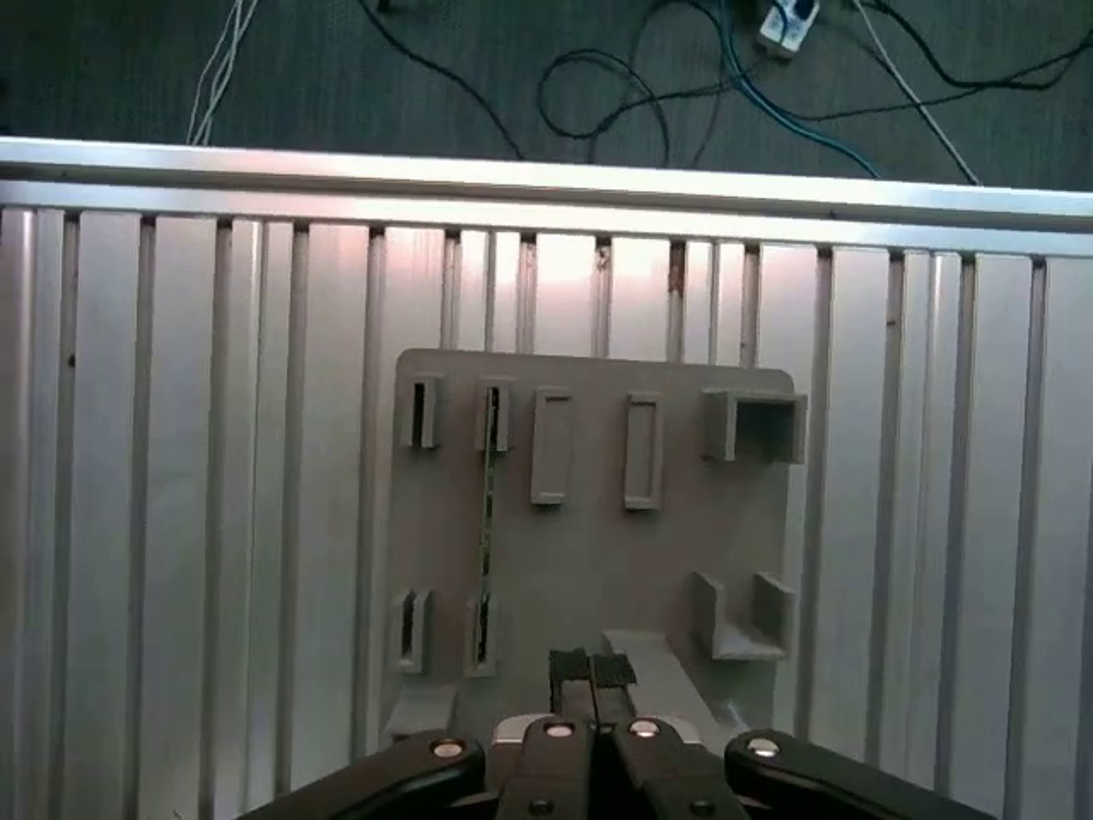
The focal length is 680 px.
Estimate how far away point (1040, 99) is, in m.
1.200
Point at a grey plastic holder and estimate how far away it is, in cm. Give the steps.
Position in the image: (642, 470)
Edge pixels: (388, 541), (781, 562)
Span in pixels = sqrt((781 - 388)**2 + (562 - 541)**2) = 394 px
Actual span ~ 20.5 cm
Depth = focal length * actual span / span in pixels = 680 * 20.5 / 394 = 35.4 cm
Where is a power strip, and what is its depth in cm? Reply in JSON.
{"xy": [783, 33], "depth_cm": 116.4}
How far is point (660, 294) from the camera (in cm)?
35.8
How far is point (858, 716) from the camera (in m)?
0.363
